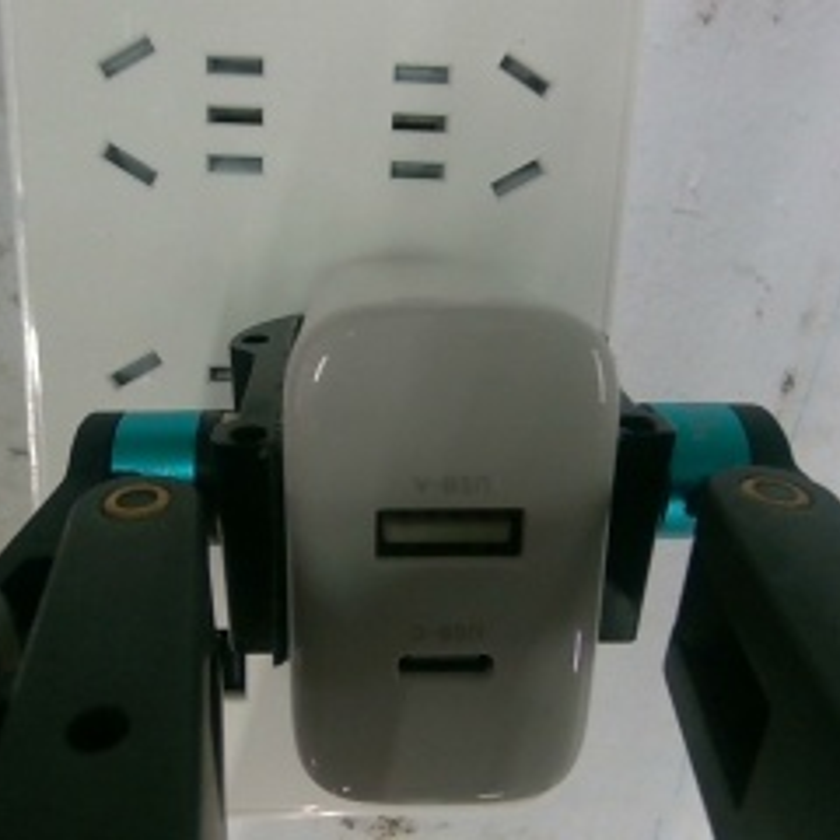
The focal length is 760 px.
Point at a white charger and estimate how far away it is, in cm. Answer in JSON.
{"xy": [442, 579], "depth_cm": 8.3}
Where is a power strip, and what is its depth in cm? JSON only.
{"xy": [309, 159], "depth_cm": 10.5}
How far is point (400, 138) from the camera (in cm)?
10.5
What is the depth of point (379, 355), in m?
0.08
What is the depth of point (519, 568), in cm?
8.2
